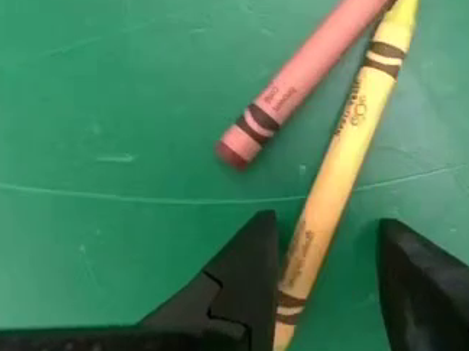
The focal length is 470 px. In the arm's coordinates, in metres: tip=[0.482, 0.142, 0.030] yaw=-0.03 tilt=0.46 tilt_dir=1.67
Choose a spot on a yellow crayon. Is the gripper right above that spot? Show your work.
Yellow crayon: at (343, 158)
Spot straight below the gripper: (328, 239)
Gap right in the image ≈ 0.003 m
Gap up in the image ≈ 0.018 m
Image right, in the arm's axes = (cos(yaw), sin(yaw)) = (cos(-0.03), sin(-0.03)) = (1.000, -0.030)
Image up, in the arm's axes = (-sin(yaw), cos(yaw)) = (0.030, 1.000)
Move = gap right · image right + gap up · image up = 0.003 · (1.000, -0.030) + 0.018 · (0.030, 1.000) = (0.004, 0.018) m
New position = tip + move = (0.482, 0.142) + (0.004, 0.018) = (0.486, 0.160) m
Length of the move = √(0.004² + 0.018²) = 0.018 m
Lined up (within 0.02 m)? 0.018 < 0.02, so yes
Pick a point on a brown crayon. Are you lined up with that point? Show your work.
Brown crayon: at (335, 35)
Spot straight below the gripper: (328, 239)
Gap right in the image ≈ 0.002 m
Gap up in the image ≈ 0.045 m
Image right, in the arm's axes = (cos(yaw), sin(yaw)) = (cos(-0.03), sin(-0.03)) = (1.000, -0.030)
Image up, in the arm's axes = (-sin(yaw), cos(yaw)) = (0.030, 1.000)
Move = gap right · image right + gap up · image up = 0.002 · (1.000, -0.030) + 0.045 · (0.030, 1.000) = (0.003, 0.045) m
New position = tip + move = (0.482, 0.142) + (0.003, 0.045) = (0.485, 0.187) m
Length of the move = √(0.003² + 0.045²) = 0.045 m
Lined up (within 0.02 m)? 0.045 ≥ 0.02, so no
